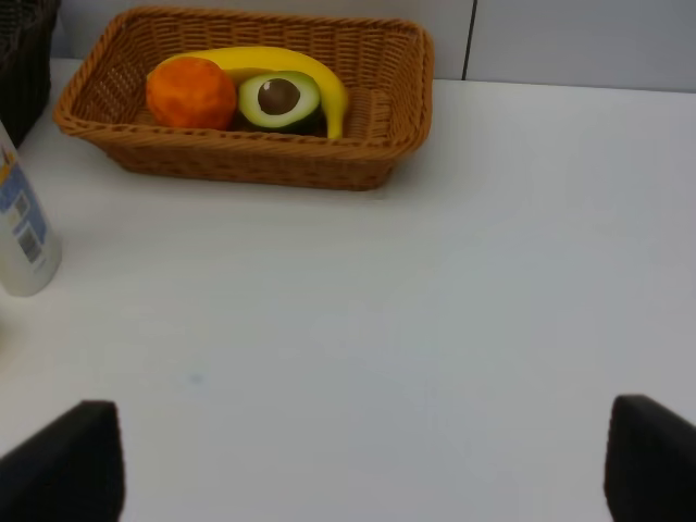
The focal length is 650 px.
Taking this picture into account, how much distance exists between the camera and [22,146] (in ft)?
1.984

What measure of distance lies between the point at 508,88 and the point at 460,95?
0.168ft

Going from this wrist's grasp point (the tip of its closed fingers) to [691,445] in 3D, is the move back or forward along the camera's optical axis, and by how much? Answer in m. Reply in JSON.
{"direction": "back", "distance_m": 0.023}

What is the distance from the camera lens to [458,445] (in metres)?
0.403

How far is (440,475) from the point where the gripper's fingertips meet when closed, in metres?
0.290

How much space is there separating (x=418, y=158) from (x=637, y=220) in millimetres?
191

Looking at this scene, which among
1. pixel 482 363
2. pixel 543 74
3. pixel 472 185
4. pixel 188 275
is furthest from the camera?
pixel 543 74

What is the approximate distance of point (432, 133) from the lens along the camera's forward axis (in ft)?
2.041

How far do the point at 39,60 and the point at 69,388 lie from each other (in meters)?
0.328

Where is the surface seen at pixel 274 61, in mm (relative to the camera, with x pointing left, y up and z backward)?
(65, 187, -603)

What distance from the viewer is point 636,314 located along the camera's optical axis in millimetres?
472

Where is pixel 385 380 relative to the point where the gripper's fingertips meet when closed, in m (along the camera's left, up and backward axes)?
(-0.022, -0.045, -0.315)

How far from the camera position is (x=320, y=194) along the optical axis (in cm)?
56.2

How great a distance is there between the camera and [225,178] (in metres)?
0.560

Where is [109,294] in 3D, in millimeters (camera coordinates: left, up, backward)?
(174, -21, -485)

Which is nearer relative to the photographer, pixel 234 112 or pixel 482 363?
pixel 482 363

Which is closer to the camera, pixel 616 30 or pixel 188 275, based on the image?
pixel 188 275

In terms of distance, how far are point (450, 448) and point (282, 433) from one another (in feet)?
0.341

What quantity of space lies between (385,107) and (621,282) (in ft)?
0.912

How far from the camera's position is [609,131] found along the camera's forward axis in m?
0.624

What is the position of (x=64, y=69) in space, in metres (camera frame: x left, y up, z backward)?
(0.293, 0.205, -0.691)

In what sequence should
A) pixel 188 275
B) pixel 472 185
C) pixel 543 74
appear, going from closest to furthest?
1. pixel 188 275
2. pixel 472 185
3. pixel 543 74

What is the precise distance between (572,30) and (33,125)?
52.0 centimetres

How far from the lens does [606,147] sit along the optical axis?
60.6cm

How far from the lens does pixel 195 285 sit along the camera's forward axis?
0.491 metres

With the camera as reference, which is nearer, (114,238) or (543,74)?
(114,238)

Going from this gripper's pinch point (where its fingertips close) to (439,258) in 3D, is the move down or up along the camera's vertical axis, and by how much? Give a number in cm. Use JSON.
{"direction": "up", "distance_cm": 3.7}
